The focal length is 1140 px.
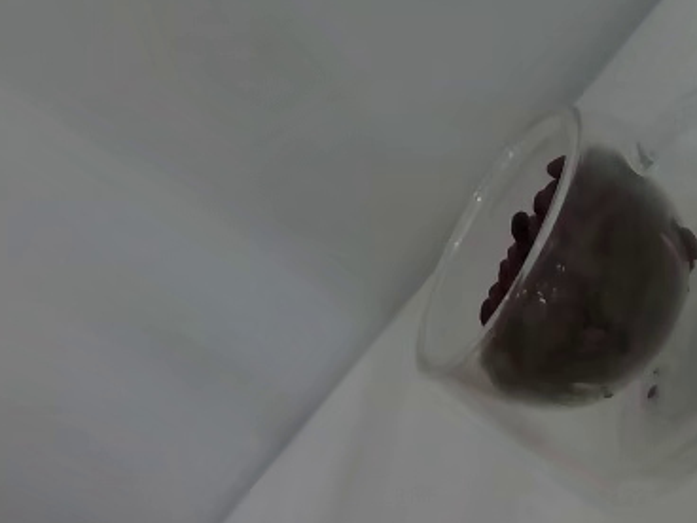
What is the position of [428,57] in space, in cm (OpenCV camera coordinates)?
(4.2, -10.6, 60.0)

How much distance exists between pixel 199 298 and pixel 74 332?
0.351ft

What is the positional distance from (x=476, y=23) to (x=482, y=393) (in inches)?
12.56

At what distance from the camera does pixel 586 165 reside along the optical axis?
0.278m

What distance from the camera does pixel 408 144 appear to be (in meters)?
0.639

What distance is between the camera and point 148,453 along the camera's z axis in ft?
2.884

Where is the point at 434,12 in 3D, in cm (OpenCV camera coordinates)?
(4.4, -12.5, 58.2)

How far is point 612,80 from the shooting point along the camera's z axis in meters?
0.533

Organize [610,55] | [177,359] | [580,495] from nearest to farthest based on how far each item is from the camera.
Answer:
1. [580,495]
2. [610,55]
3. [177,359]

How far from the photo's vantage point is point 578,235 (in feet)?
0.895

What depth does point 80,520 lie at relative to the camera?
0.959 meters

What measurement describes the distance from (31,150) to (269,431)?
10.51 inches

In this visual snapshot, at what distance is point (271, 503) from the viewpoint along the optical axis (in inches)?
30.77

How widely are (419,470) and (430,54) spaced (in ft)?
0.721

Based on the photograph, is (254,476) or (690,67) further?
(254,476)

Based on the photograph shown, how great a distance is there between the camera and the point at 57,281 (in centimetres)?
77.2

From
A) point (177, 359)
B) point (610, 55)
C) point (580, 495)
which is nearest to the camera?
point (580, 495)

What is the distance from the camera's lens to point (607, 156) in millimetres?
286

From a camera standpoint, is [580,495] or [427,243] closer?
[580,495]

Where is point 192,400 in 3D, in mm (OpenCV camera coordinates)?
(-112, 100, 827)

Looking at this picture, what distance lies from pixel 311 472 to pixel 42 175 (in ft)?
0.808

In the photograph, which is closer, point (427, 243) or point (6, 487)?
point (427, 243)

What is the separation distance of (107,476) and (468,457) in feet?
1.701
